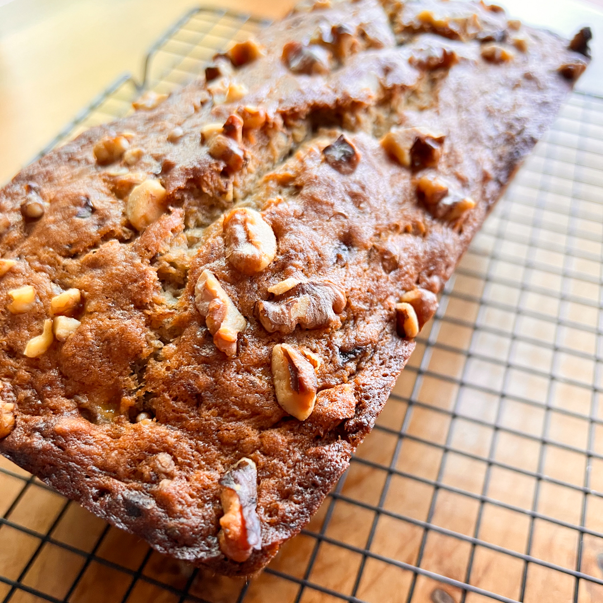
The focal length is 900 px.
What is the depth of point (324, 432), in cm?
20.6
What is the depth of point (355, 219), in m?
0.230
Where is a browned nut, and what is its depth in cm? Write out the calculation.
Location: (239, 512)
Endpoints: (239, 562), (242, 458)
Apparent size = sqrt((242 - 239)**2 + (562 - 458)**2) = 104 px
Real size ~ 2.2 cm
Distance from the camera = focal length * real size / apparent size = 900 * 2.2 / 104 = 19.0 cm
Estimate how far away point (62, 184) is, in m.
0.230
